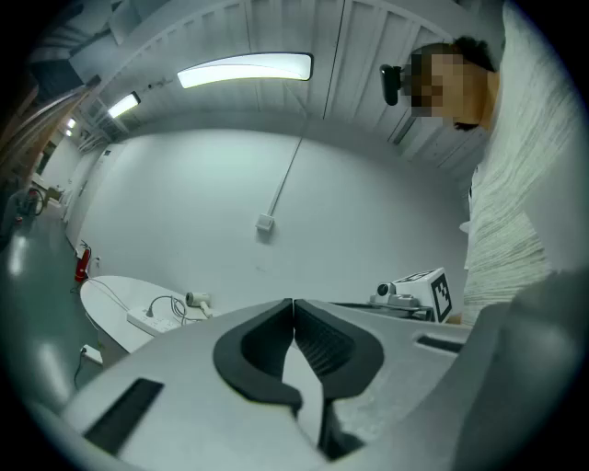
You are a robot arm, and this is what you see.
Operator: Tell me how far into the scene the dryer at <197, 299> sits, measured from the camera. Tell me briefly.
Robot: Somewhere near 60.6 cm.
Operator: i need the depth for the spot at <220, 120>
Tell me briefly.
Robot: Estimated at 118.6 cm.
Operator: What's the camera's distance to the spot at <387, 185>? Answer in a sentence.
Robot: It's roughly 96.6 cm from the lens.
